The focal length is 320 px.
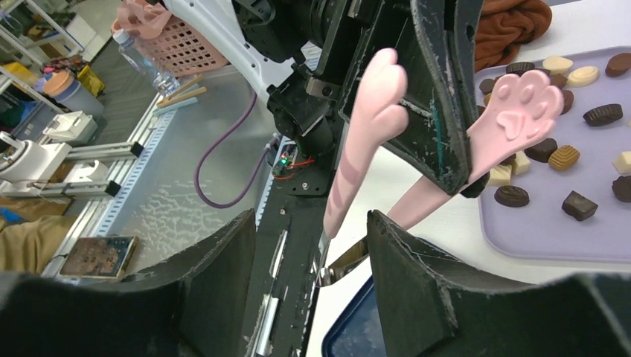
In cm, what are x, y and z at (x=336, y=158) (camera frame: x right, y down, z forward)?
(3.7, -3.4, 52.5)

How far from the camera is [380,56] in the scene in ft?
0.324

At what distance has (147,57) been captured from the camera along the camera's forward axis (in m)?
0.801

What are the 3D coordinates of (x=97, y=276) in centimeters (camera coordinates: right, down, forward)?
(-38.1, 17.0, 56.0)

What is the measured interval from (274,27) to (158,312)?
0.861 ft

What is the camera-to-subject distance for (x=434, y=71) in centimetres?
14.2

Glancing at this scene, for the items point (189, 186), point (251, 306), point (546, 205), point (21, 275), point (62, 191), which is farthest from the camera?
point (62, 191)

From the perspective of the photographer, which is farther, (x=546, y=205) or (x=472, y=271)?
(x=546, y=205)

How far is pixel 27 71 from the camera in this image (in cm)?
323.4

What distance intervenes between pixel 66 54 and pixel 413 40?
4921mm

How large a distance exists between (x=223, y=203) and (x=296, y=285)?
0.700ft

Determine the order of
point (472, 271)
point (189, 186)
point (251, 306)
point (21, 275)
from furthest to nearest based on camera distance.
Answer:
1. point (189, 186)
2. point (251, 306)
3. point (472, 271)
4. point (21, 275)

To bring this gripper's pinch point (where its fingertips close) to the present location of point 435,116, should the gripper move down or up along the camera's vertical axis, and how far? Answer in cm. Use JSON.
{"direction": "up", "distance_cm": 4.5}

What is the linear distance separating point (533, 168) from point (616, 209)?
89 millimetres

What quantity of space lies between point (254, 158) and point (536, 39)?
1.634 ft

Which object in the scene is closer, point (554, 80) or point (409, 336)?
point (409, 336)

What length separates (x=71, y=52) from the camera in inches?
145.75

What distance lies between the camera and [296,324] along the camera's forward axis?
0.402 m

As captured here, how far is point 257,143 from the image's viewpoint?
2.028 feet

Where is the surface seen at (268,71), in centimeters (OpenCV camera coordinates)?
(-6.1, -14.4, 42.6)

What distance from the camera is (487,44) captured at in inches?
19.62

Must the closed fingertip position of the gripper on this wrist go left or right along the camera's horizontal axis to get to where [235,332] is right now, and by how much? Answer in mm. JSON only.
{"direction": "left", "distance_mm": 26}

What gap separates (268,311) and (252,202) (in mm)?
182

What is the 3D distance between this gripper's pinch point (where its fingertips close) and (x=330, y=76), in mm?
86

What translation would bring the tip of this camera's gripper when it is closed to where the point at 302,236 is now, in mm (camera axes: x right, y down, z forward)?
(-15, 65, 319)

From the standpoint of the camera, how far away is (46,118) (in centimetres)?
290.5

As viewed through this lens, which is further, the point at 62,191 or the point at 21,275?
the point at 62,191
